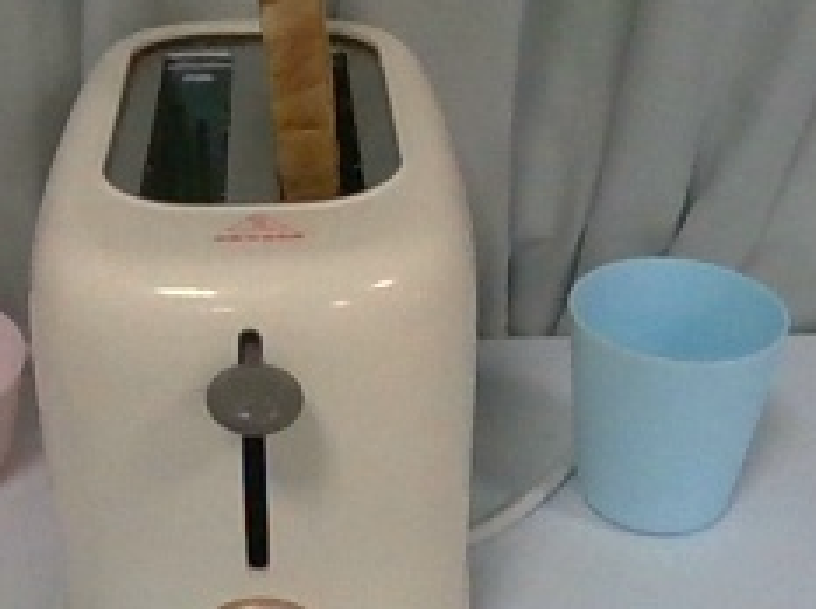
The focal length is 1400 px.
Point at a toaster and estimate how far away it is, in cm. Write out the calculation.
Position in the image: (257, 358)
Edge pixels: (36, 367), (474, 367)
Apparent size = 474 - 36 = 438 px
True size ~ 12.1 cm
Depth = focal length * true size / apparent size = 1400 * 12.1 / 438 = 38.7 cm
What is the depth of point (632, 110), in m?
0.54
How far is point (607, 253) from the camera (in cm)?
58.9
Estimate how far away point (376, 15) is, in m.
0.52
